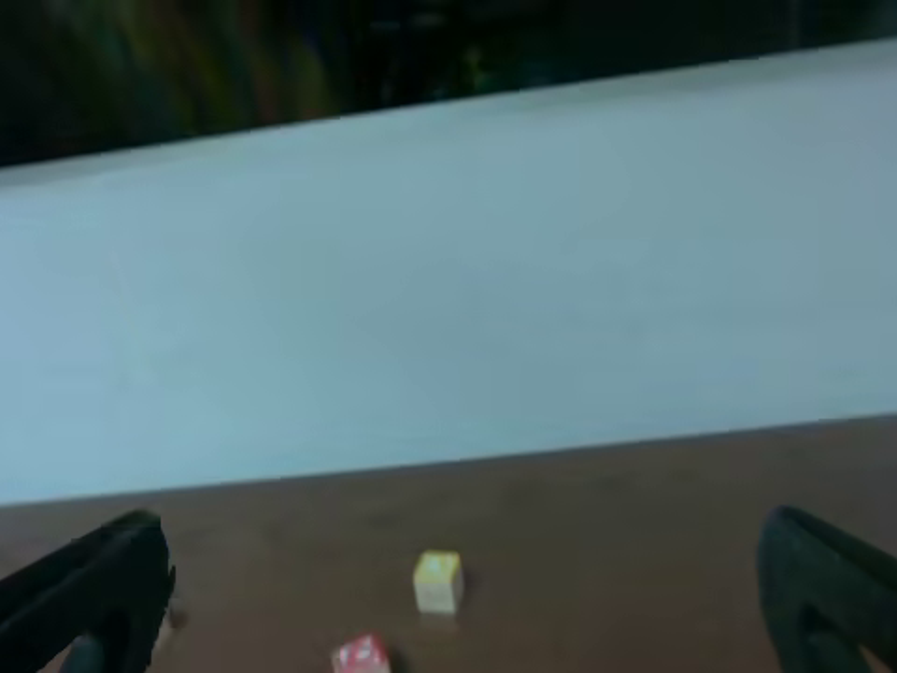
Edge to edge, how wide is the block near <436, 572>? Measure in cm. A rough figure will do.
3 centimeters
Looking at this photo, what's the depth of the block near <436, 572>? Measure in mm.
451 millimeters
